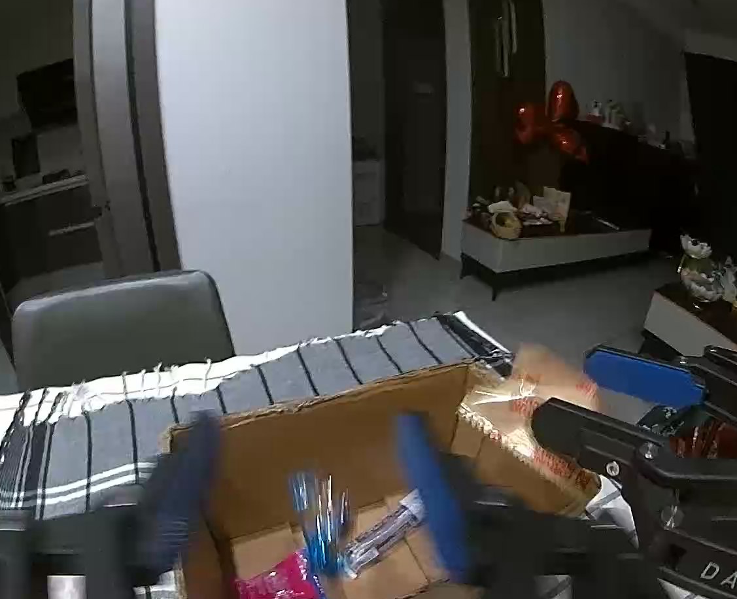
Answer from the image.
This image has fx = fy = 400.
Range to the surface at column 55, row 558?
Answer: 0.050 meters or so.
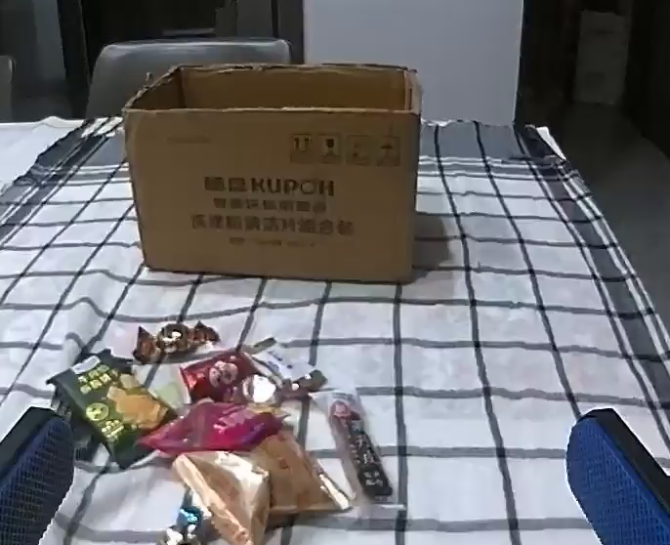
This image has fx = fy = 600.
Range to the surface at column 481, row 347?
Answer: 0.433 meters or so.
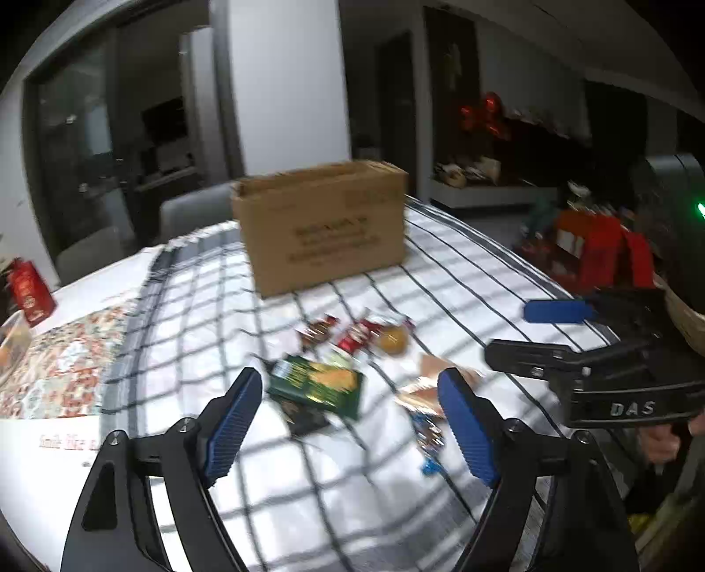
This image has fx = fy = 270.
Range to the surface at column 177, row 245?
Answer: 0.615 meters or so.
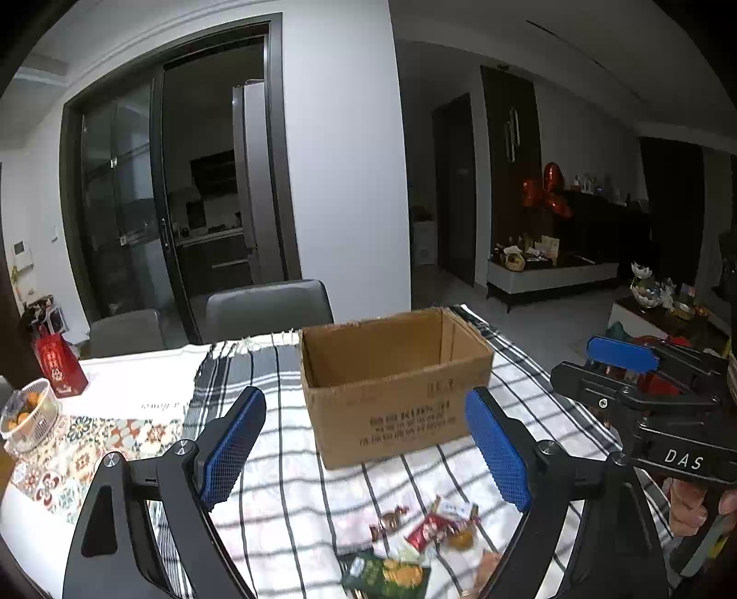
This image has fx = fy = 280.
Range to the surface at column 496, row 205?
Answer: 2.250 meters or so.
